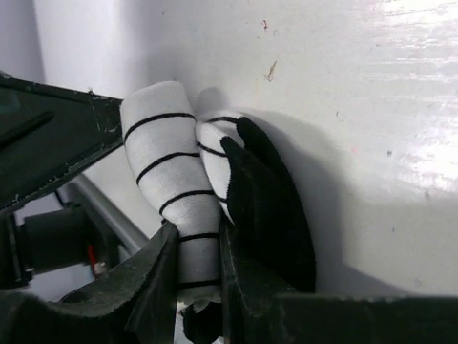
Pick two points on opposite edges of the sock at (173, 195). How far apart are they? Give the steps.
Actual size ~ 2.4 cm
Endpoints: (148, 203), (211, 185)
Size in the image = sqrt((211 - 148)**2 + (203 - 185)**2) = 66 px
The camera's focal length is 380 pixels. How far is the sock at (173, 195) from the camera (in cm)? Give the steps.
Depth = focal length * actual size / size in the image = 380 * 2.4 / 66 = 13.8 cm
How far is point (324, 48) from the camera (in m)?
0.092
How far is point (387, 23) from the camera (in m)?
0.077
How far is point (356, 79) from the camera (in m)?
0.086
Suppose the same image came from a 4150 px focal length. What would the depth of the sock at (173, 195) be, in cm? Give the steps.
Depth = focal length * actual size / size in the image = 4150 * 2.4 / 66 = 150.9 cm
